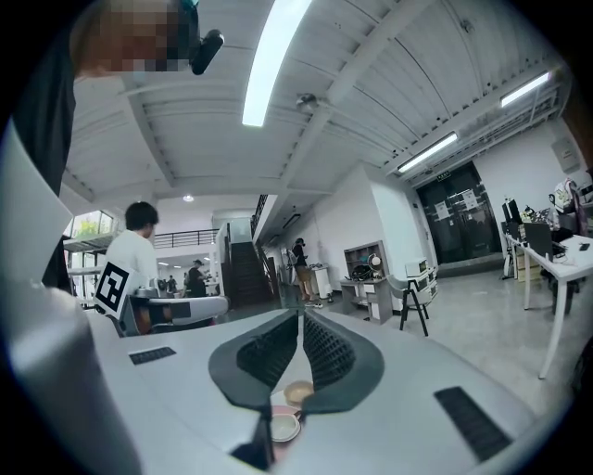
How far apart are the surface at (344, 181) and the surface at (314, 237) in real space, point to point? No need to be exact. I'd say 2.0 metres.
Could you work out the distance between the surface at (299, 173) and the surface at (279, 237)? No need to be exact. I get 3.3 metres.
distance camera the surface at (299, 173)
No need to be exact. Looks like 2.8 metres.
The surface at (314, 237) and the surface at (313, 190): which of them is farther from the lens? the surface at (314, 237)
What's the z-distance of the surface at (333, 196) from the camera? No need to be exact. About 3.5 metres.
Compare the depth of the surface at (279, 237) and the surface at (344, 181). Which is farther? The more distant is the surface at (279, 237).
Would the surface at (348, 300) be more than 5.7 metres from the camera in this shot? (yes/no) No.
Between the surface at (348, 300) and the surface at (333, 196), how far is it? No need to be exact. I get 2.5 metres.
